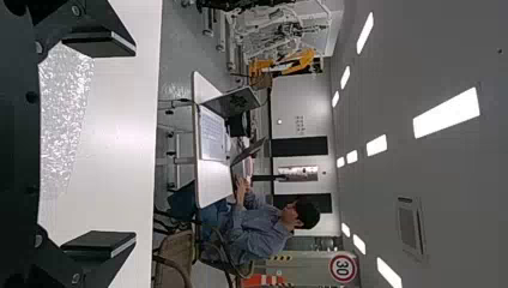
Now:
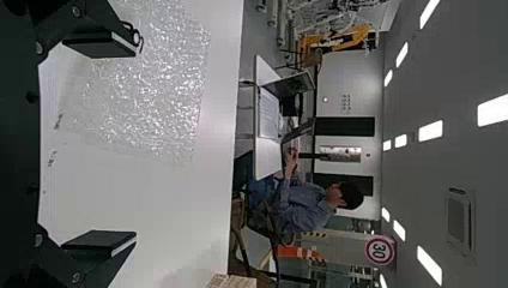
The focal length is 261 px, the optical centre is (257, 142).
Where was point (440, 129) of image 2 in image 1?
[384, 142]
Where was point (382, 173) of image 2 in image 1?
[339, 189]
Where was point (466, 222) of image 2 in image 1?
[417, 229]
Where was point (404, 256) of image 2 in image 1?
[366, 269]
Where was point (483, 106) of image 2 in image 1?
[418, 118]
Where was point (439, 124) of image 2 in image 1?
[383, 138]
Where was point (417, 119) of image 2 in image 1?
[364, 135]
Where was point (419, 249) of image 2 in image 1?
[379, 260]
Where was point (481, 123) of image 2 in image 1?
[417, 134]
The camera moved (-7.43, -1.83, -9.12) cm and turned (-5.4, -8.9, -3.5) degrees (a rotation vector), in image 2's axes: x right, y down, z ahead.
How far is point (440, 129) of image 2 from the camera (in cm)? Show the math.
In image 1: (384, 142)
Lens distortion: small
Without the rotation = (384, 142) rotated by (5.4, 8.9, 3.5) degrees = (440, 126)
Parallax in y = 126 − 129 = -3 px, too small to triangulate
Depth by eye ≈ 405.8 cm
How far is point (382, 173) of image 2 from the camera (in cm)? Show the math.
In image 1: (339, 189)
Lens distortion: small
Without the rotation = (339, 189) rotated by (5.4, 8.9, 3.5) degrees = (382, 172)
Parallax in y = 172 − 173 = -1 px, too small to triangulate
Depth by eye ≈ 749.2 cm
